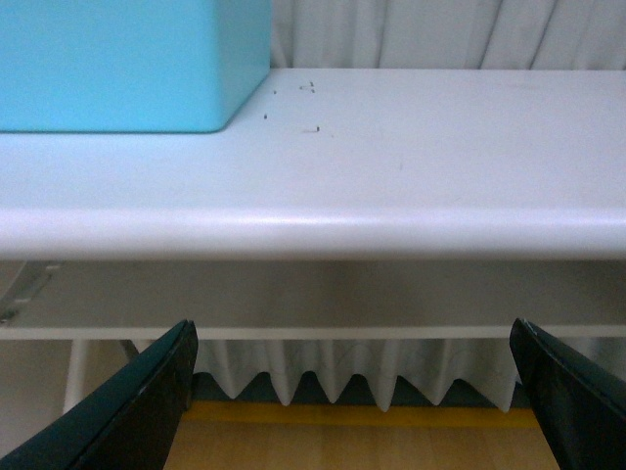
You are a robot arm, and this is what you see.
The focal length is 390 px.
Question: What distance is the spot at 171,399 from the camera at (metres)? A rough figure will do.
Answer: 0.09 metres

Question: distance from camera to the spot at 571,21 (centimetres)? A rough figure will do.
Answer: 53 centimetres

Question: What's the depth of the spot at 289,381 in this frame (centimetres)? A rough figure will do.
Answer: 88 centimetres

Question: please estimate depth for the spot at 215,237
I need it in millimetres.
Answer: 211 millimetres

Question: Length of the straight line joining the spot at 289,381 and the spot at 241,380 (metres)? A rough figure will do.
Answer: 0.11 metres

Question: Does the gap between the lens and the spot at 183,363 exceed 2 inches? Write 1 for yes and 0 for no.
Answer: 1

